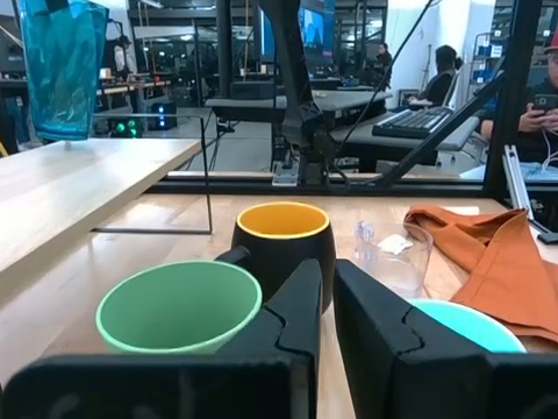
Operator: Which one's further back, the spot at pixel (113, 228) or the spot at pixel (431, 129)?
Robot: the spot at pixel (431, 129)
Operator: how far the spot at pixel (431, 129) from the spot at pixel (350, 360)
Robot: 97.1 cm
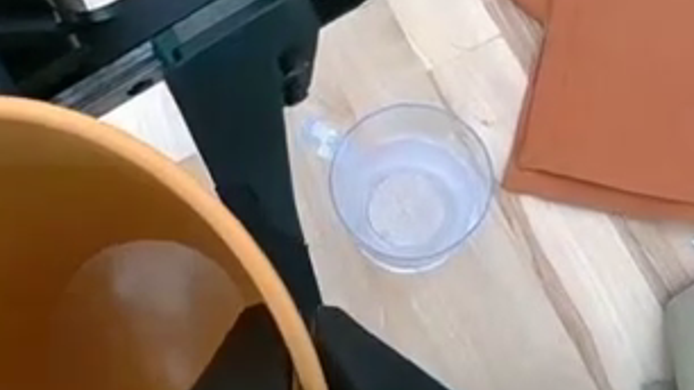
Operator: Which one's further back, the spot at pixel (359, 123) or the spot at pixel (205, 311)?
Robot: the spot at pixel (359, 123)
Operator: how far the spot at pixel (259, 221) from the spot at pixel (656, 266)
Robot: 32.0 cm
